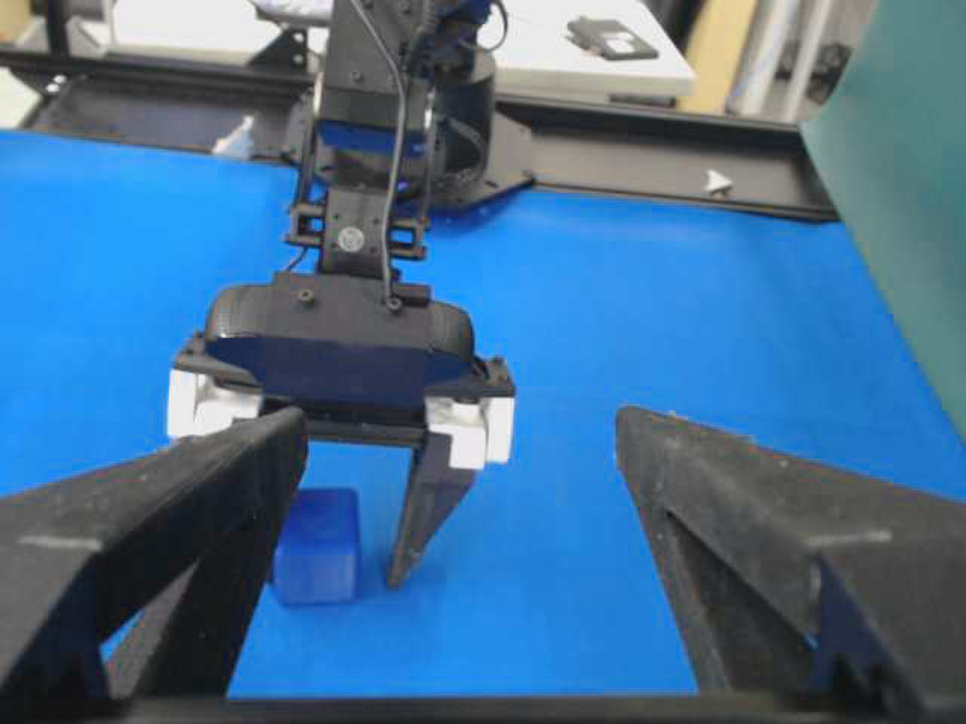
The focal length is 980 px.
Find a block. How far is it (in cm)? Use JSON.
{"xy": [316, 545], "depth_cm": 42.7}
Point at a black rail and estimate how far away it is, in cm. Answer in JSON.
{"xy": [649, 130], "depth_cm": 89.0}
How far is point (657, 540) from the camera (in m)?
0.14
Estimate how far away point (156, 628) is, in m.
0.12
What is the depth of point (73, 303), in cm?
60.3
